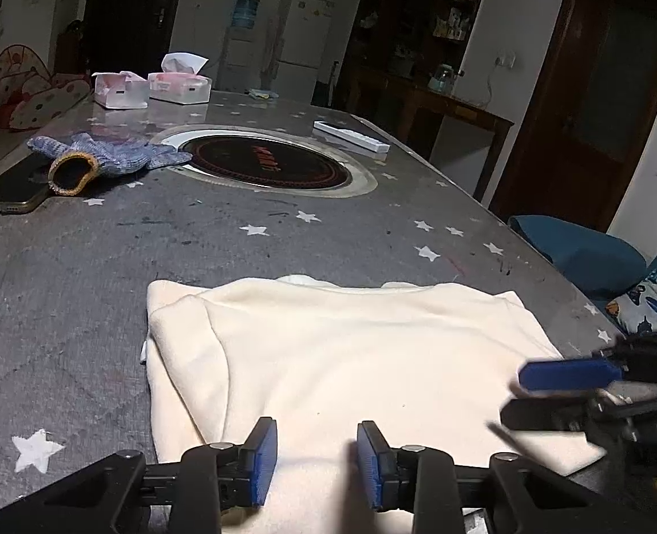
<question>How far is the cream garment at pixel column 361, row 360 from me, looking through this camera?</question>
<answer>20.6 centimeters</answer>
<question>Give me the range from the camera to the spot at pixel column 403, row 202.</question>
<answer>53.3 centimeters</answer>
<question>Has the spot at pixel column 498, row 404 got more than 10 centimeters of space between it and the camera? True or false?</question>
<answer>true</answer>
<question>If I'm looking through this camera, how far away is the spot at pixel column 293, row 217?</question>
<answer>39.8 centimeters</answer>
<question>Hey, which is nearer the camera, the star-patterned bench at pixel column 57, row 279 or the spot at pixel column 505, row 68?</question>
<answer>the star-patterned bench at pixel column 57, row 279</answer>
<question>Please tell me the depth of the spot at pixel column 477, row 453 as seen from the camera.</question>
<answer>17.6 centimeters</answer>
